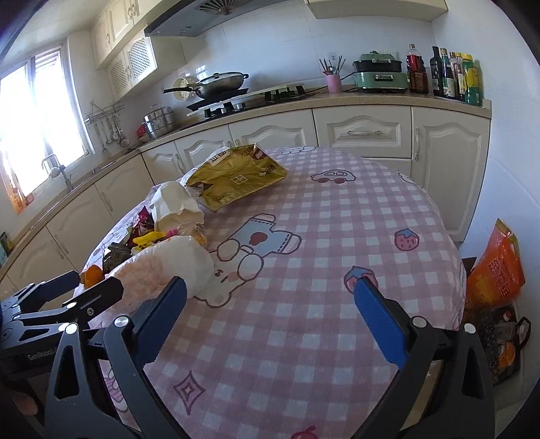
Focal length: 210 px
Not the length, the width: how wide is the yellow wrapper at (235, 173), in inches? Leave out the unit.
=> 5.1
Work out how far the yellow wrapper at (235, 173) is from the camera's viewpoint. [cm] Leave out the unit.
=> 31.2
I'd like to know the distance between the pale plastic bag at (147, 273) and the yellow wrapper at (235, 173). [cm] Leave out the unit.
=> 19.9
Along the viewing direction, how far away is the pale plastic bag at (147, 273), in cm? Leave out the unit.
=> 16.8
